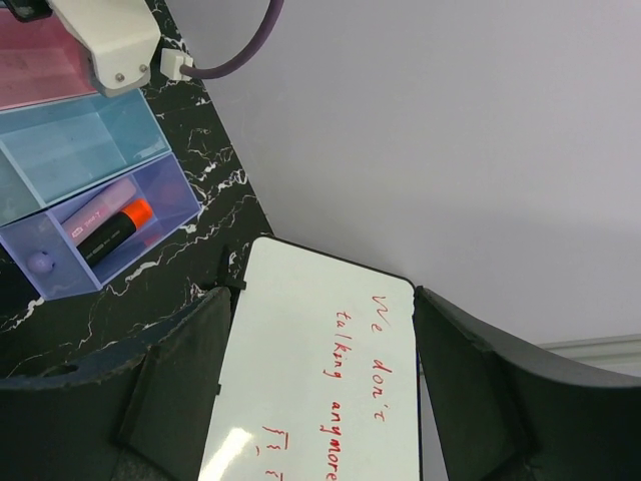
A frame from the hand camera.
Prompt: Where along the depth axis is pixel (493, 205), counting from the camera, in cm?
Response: Pixel (493, 205) is at a depth of 58.2 cm.

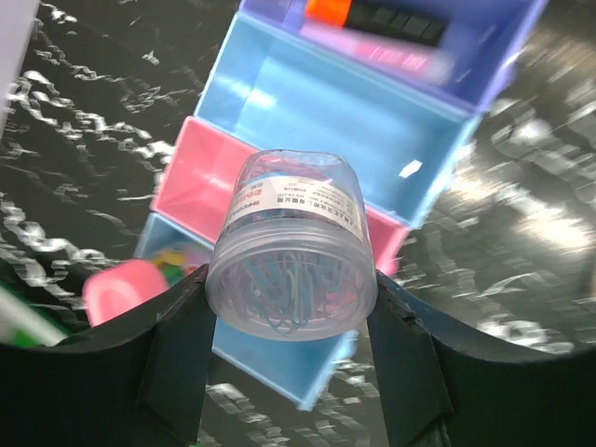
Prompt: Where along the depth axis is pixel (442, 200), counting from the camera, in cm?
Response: Pixel (442, 200) is at a depth of 29.0 cm.

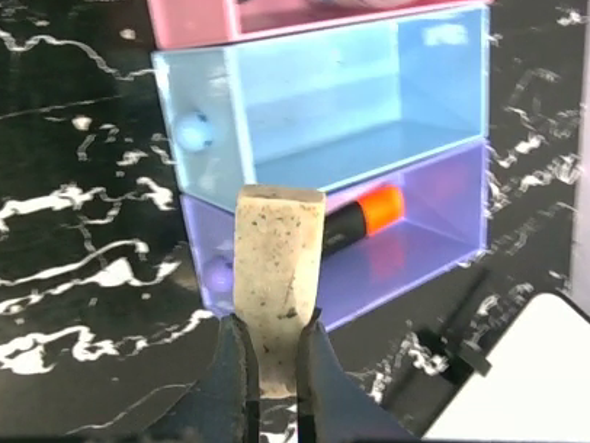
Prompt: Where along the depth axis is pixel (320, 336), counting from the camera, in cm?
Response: Pixel (320, 336) is at a depth of 12.6 cm.

